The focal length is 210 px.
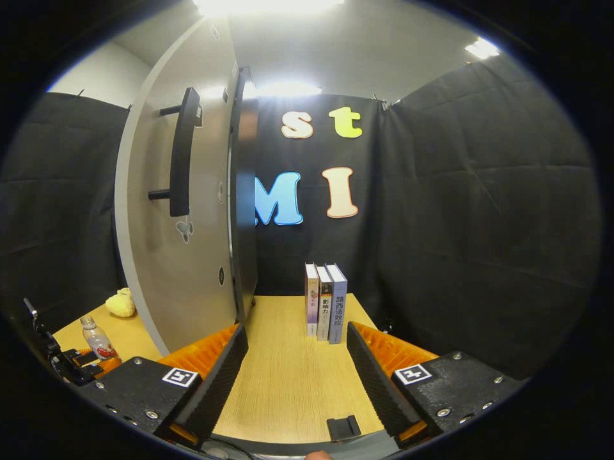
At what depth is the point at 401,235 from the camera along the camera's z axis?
0.851 meters

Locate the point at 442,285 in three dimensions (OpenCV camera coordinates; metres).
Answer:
(0.510, 0.227, 0.614)

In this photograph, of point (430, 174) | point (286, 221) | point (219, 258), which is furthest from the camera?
point (286, 221)

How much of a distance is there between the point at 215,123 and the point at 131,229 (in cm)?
29.1

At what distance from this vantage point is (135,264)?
11.3 centimetres

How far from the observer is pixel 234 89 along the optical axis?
372mm

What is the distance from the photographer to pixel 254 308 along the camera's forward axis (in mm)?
716

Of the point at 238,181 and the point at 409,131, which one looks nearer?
the point at 238,181

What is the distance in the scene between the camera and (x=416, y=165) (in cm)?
78.5

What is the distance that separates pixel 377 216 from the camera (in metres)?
0.983

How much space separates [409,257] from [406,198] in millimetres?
296

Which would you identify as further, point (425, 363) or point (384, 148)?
point (384, 148)

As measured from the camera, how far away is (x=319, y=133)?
3.257 feet

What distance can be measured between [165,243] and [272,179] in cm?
84.8

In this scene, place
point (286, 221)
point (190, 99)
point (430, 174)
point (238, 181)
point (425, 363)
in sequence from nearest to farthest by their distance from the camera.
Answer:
point (425, 363) < point (190, 99) < point (238, 181) < point (430, 174) < point (286, 221)

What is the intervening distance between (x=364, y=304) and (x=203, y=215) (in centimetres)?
95.9

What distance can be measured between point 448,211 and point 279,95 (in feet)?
3.780

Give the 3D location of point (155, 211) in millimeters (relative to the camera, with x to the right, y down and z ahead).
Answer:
(-133, -19, 144)

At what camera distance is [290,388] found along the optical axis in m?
0.340

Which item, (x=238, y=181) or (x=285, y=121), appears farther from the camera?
(x=285, y=121)

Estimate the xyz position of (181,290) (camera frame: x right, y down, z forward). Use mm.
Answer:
(-141, 77, 191)

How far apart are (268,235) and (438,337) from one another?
90.8 cm

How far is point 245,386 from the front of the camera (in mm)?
326
